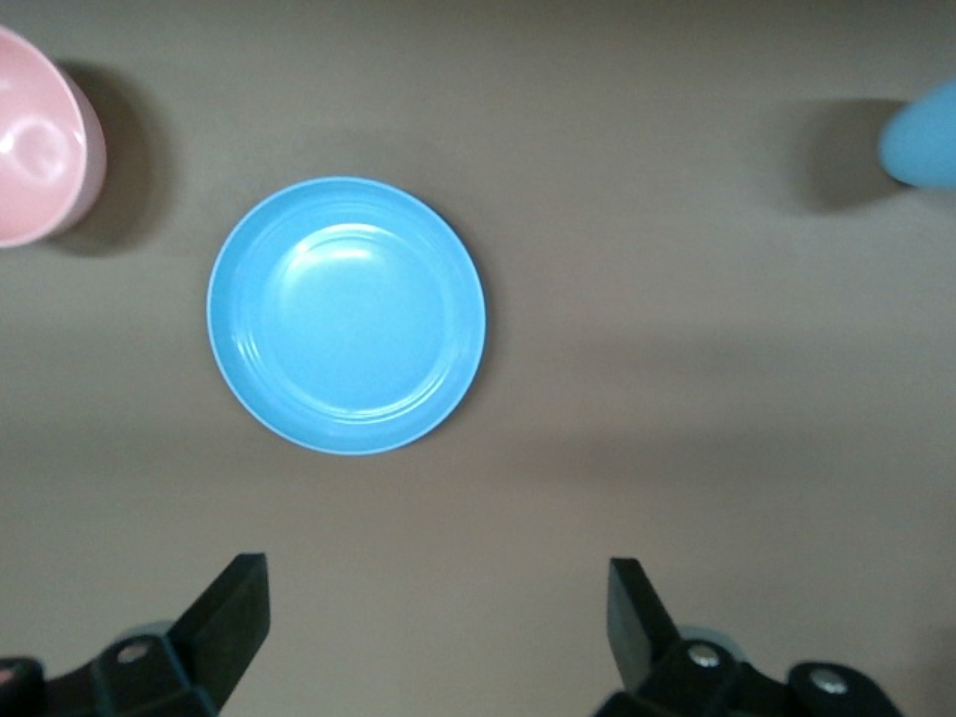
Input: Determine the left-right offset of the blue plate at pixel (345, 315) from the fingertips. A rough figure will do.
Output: left: 3 inches
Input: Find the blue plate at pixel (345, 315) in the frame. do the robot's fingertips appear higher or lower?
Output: lower
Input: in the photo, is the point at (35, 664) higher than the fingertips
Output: nope
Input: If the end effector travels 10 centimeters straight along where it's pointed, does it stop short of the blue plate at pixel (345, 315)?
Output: yep
